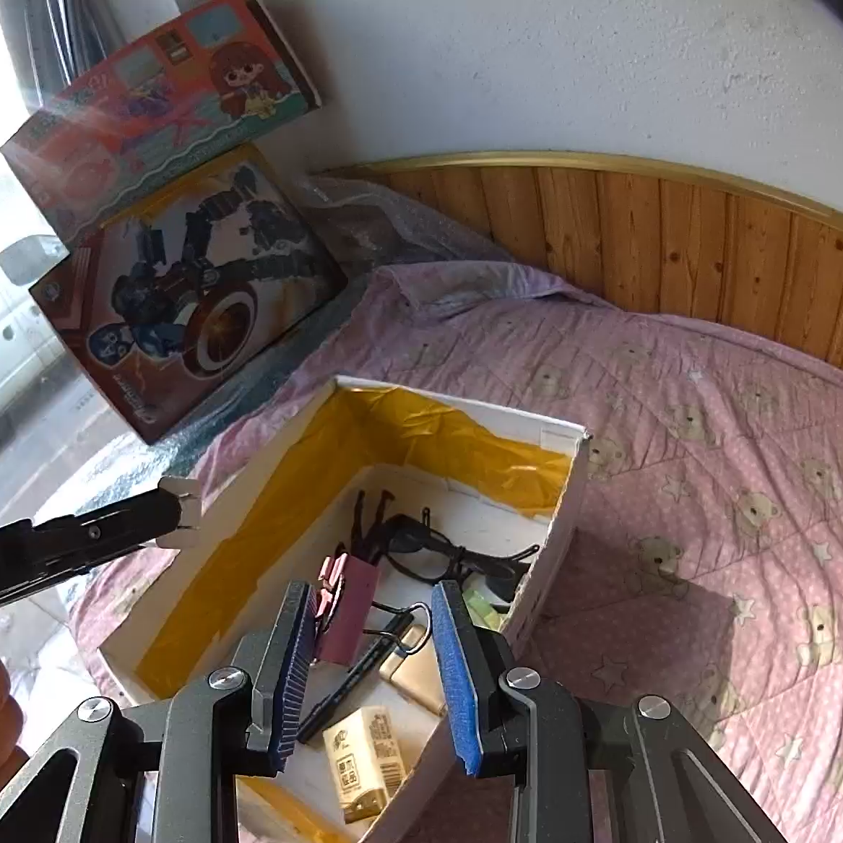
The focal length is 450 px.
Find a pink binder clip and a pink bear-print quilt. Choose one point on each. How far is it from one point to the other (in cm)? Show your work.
Pink binder clip: at (351, 611), depth ≈ 13.4 cm
Pink bear-print quilt: at (736, 550), depth ≈ 28.2 cm
Offset across the image ≈ 32.2 cm
Depth offset = 28.2 - 13.4 = 14.8 cm
Distance = √(offset across the image² + depth offset²) = √(32.2² + 14.8²) = 35.4 cm
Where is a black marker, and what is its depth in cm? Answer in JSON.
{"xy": [353, 677], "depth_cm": 31.8}
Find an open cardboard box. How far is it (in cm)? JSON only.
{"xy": [566, 506], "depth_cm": 25.7}
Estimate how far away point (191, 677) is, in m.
0.336
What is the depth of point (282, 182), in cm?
63.9
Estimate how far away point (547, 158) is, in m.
0.460
